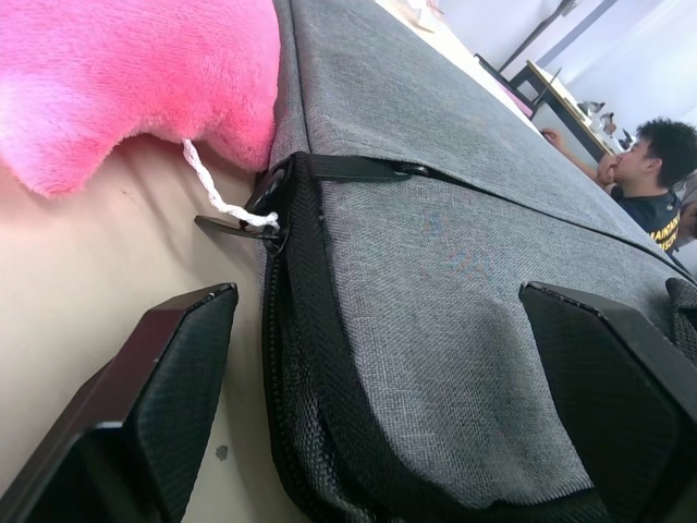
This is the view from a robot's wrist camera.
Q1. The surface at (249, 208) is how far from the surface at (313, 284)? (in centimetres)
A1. Approx. 2.8 centimetres.

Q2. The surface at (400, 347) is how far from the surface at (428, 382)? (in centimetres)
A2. Approx. 1.0 centimetres.

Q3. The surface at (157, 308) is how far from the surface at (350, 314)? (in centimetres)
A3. Approx. 3.9 centimetres.

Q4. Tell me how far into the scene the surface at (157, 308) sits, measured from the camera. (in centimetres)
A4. Approx. 7.9 centimetres.

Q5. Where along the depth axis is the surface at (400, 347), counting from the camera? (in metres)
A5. Approx. 0.095 metres.

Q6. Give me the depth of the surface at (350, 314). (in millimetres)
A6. Approx. 94 millimetres.

